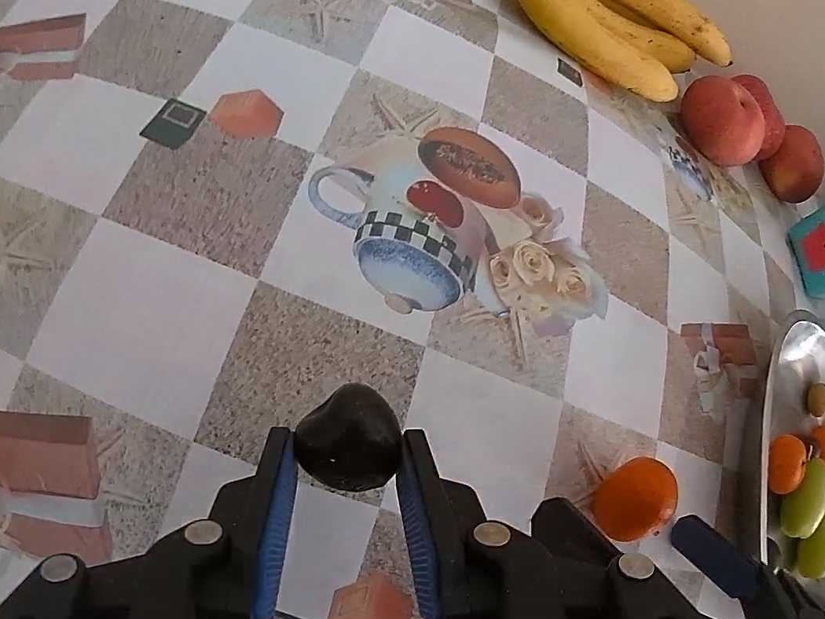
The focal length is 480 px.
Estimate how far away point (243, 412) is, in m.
0.156
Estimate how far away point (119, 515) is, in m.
0.135
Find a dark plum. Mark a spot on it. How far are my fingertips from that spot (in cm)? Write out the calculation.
Where the fingertips would meet: at (339, 440), depth ≈ 13.1 cm
Dark plum: at (349, 447), depth ≈ 10.7 cm
Forward = object depth − fingertip depth = 10.7 − 13.1 = -2.4 cm
Right of the fingertips ≈ 0.2 cm
Down from the fingertips ≈ -0.5 cm
Distance = √(forward² + right² + down²) = √((-2.4)² + 0.2² + (-0.5)²) = 2.5 cm
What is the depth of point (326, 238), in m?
0.184
